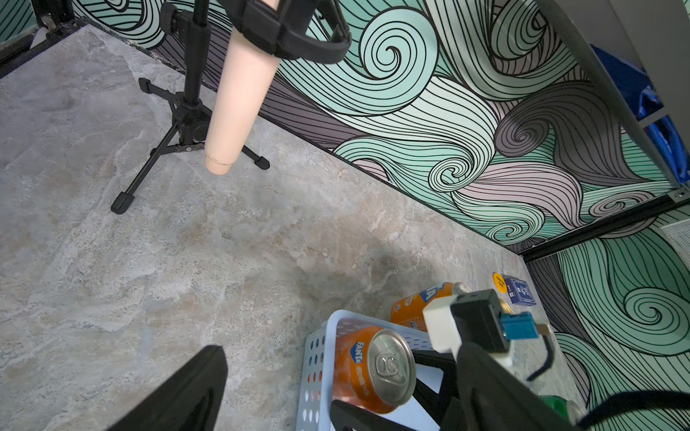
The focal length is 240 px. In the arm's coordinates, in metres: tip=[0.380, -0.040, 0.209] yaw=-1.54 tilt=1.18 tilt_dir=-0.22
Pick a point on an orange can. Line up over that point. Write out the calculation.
Orange can: pixel (373, 369)
Going straight down, the gripper lands at: (233, 390)
Error right in the picture ≈ 0.084 m
Error up in the picture ≈ 0.009 m
Picture right, in the arm's axes = (cos(yaw), sin(yaw)) = (cos(-1.54), sin(-1.54)) = (0.031, -1.000)
Picture up, in the arm's axes = (-sin(yaw), cos(yaw)) = (1.000, 0.031)
Move = error right * picture right + error up * picture up = 0.084 * (0.031, -1.000) + 0.009 * (1.000, 0.031) = (0.012, -0.084) m
Goal = tip + move = (0.380, -0.040) + (0.012, -0.084) = (0.392, -0.124) m
Distance to move = sqrt(0.012^2 + (-0.084)^2) = 0.085 m
Lined up already (within 0.02 m)? 0.085 >= 0.02, so no
